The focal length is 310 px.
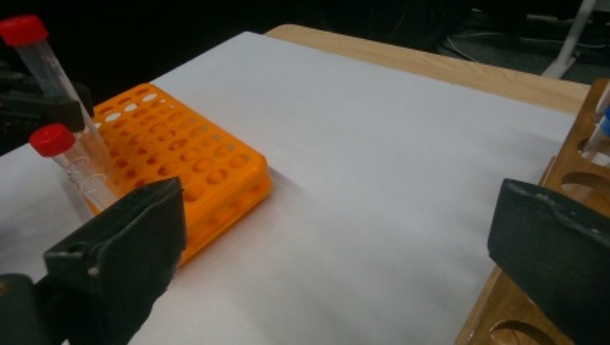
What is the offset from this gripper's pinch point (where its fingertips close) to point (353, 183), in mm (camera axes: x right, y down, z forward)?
(35, 4, 172)

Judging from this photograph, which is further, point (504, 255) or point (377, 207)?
point (377, 207)

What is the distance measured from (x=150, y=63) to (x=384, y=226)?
1.04 metres

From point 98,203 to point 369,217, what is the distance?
0.19m

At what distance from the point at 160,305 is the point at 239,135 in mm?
197

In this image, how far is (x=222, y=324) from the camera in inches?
8.41

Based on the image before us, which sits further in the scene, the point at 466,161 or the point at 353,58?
the point at 353,58

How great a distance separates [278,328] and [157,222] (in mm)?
164

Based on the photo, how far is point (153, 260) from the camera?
0.229ft

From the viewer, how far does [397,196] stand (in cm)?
26.6

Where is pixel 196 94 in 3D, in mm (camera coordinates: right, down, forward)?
(-156, -112, 450)

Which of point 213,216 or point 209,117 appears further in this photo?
point 209,117

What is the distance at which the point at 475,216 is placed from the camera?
9.49 inches

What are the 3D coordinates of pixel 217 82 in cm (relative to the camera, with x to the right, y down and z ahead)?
(-12.8, -13.3, 46.4)

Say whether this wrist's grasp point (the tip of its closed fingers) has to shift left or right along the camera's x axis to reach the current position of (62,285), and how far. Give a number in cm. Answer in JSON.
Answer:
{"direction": "left", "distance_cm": 5.1}

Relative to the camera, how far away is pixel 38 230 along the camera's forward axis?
305mm

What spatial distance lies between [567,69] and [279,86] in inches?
61.51

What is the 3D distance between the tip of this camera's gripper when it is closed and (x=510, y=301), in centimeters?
8.1

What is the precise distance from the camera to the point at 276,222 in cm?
26.8

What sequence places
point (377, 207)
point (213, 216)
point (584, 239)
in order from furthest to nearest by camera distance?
1. point (377, 207)
2. point (213, 216)
3. point (584, 239)

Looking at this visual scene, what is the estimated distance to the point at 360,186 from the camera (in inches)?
11.08

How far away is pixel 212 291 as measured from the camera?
23.2 cm

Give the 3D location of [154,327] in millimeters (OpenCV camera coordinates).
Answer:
(-106, 110, 219)

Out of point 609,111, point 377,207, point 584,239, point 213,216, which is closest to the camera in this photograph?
point 584,239

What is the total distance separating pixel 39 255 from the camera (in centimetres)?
28.3

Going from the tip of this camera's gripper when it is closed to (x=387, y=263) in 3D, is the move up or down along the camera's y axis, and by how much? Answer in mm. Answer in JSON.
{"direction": "down", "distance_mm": 60}

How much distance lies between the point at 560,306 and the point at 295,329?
0.547 ft
